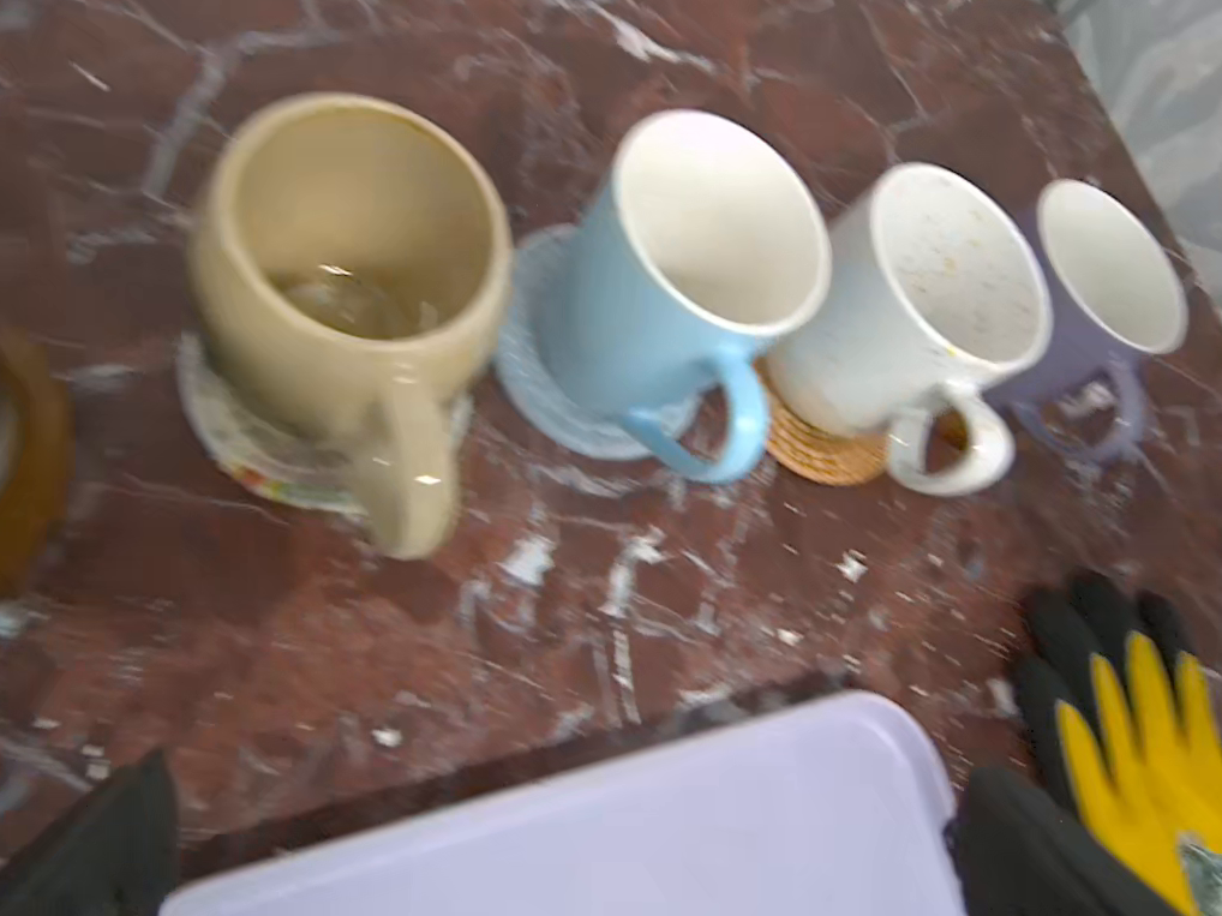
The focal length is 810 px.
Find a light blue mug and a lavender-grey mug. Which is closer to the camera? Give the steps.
Light blue mug: pixel (698, 256), depth ≈ 34.1 cm
Lavender-grey mug: pixel (1137, 286), depth ≈ 40.3 cm
Depths: 34.1 < 40.3
Answer: light blue mug
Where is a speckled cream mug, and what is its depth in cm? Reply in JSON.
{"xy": [353, 226], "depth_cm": 29.9}
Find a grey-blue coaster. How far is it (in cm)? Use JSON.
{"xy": [593, 436], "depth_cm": 34.6}
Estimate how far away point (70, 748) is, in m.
0.242
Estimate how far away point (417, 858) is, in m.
0.259
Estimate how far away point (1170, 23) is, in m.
0.671
